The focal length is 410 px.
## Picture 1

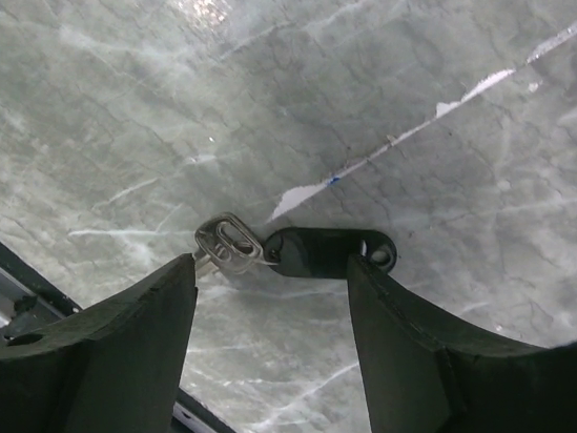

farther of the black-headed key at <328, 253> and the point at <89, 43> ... the black-headed key at <328, 253>
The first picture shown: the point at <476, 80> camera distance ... 117 mm
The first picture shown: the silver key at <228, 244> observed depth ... 155 mm
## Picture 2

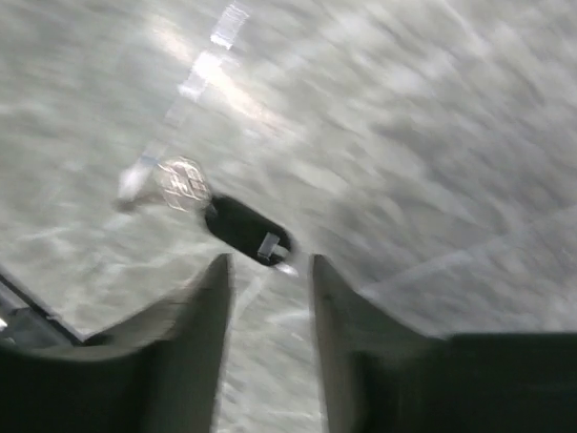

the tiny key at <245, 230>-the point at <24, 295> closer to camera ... the tiny key at <245, 230>
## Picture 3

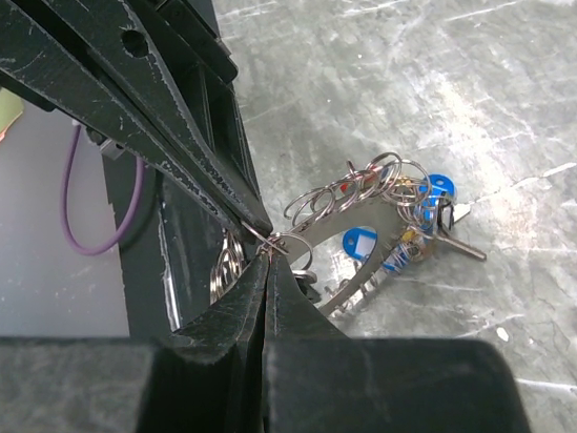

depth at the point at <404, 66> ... 322 mm
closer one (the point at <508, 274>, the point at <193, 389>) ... the point at <193, 389>
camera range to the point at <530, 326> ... 249 mm
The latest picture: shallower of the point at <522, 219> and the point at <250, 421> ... the point at <250, 421>
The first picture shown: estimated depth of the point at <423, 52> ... 115 mm
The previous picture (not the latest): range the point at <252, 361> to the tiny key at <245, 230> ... 77 mm
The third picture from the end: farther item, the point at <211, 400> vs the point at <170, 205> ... the point at <211, 400>
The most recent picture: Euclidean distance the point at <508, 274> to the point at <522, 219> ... 37 mm
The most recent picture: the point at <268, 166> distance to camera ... 354 mm
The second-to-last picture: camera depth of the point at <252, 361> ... 224 mm
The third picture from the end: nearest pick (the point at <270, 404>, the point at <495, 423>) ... the point at <495, 423>
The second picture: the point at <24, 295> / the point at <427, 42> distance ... 274 mm
